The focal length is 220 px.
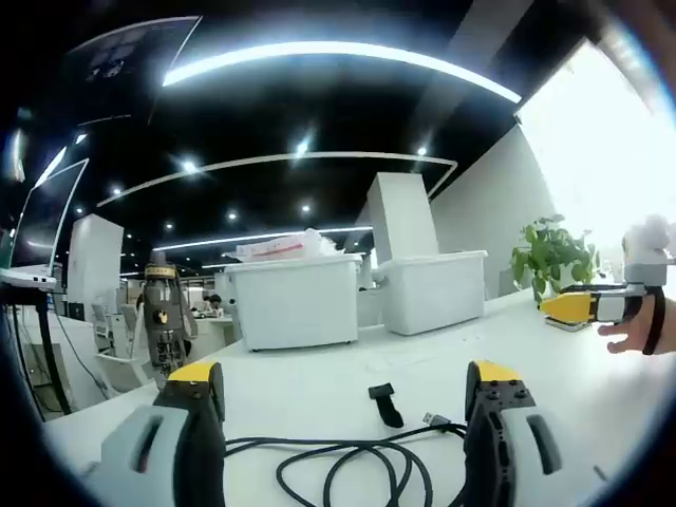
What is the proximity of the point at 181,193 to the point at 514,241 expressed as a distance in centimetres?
521.7

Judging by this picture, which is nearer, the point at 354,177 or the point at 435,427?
the point at 435,427

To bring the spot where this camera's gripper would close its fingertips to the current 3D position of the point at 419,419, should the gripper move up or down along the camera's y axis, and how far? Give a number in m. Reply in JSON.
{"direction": "down", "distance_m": 0.126}

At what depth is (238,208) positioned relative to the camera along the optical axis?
390.5 centimetres

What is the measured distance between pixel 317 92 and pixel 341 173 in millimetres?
1622

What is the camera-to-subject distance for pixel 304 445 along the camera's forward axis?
160 millimetres

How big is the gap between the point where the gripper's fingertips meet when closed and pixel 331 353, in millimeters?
475

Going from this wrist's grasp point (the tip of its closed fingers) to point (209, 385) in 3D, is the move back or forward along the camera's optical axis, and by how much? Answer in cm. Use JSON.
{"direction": "back", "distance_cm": 5.3}

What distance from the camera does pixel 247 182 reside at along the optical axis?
3.239 m

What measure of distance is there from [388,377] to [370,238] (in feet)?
18.152

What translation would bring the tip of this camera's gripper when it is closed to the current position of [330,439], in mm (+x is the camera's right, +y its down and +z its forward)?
(-13, 133, 44)

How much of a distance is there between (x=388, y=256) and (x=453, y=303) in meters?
2.309

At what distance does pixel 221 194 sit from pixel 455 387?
13.466ft

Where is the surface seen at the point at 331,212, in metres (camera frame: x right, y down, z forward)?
(-0.313, -0.947, 4.686)

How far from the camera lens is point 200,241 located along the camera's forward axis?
14.643ft

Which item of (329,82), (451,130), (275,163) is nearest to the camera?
(329,82)

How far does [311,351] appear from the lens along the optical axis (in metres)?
0.593

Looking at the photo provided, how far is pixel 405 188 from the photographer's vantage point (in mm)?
3091

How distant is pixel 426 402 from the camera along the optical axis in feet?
0.723

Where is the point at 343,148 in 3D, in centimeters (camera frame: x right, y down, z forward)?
(-2.8, -151.2, 284.0)

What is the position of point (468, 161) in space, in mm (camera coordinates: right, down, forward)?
(2000, -1569, 2996)

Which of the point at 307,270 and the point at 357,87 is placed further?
the point at 357,87

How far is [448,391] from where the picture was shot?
0.236 metres

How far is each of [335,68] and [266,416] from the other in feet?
8.065

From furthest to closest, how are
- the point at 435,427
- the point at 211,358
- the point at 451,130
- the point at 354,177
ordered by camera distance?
the point at 354,177
the point at 451,130
the point at 211,358
the point at 435,427

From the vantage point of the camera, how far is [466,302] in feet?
2.190
